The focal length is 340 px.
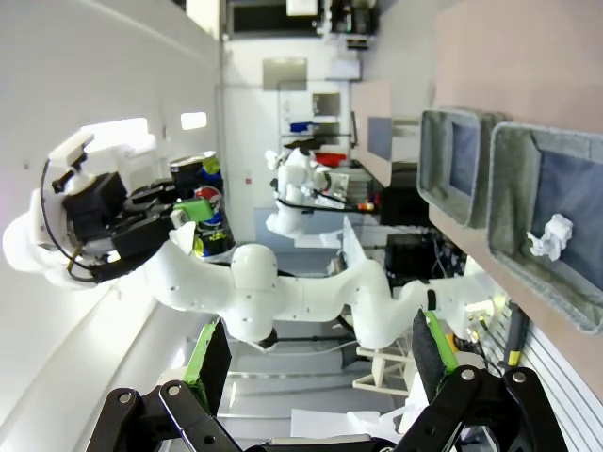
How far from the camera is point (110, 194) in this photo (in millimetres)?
348

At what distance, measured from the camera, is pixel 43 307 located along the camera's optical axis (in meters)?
1.53

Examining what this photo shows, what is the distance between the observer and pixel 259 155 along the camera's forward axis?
6275 mm

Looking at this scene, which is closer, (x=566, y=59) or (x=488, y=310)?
(x=566, y=59)

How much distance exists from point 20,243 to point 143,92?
310.9 cm

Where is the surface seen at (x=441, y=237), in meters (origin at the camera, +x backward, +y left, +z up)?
(-2.739, -1.174, -0.017)

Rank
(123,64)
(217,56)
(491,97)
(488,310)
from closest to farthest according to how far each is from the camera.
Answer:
(491,97) < (488,310) < (123,64) < (217,56)

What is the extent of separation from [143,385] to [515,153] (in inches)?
123.74

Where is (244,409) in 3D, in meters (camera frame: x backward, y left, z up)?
(-3.199, 0.573, -1.766)

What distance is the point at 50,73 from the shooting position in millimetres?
1529

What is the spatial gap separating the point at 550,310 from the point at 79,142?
691 millimetres

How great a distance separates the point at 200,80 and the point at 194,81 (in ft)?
0.88

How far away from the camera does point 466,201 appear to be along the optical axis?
729 millimetres

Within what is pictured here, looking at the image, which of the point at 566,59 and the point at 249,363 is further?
the point at 249,363

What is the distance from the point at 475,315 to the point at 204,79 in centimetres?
534.7

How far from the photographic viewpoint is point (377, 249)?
3045 millimetres

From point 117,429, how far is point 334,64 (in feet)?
21.58

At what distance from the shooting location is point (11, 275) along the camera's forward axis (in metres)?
1.29

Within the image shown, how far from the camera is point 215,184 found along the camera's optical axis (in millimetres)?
354

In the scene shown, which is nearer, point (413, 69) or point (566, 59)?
point (566, 59)

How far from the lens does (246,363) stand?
3.78 meters

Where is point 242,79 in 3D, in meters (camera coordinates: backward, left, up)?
(-5.911, 1.076, 2.888)

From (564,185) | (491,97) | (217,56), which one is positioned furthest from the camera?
(217,56)
